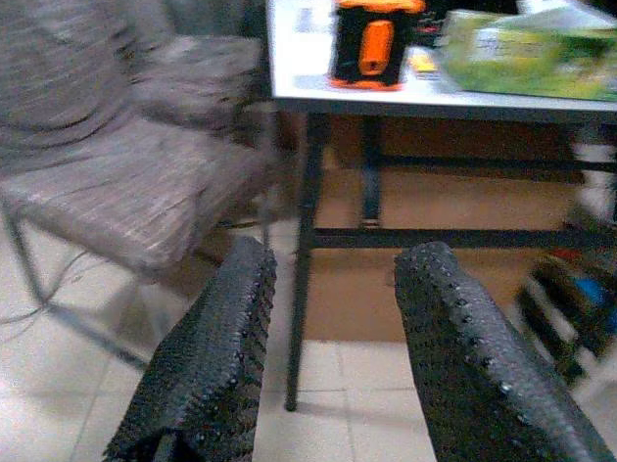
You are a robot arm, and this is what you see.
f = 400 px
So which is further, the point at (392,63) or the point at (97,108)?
The point at (97,108).
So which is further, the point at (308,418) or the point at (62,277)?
The point at (62,277).
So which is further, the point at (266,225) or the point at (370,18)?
The point at (266,225).
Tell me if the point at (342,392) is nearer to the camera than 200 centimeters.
Yep.
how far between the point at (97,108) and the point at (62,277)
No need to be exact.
50 centimeters.
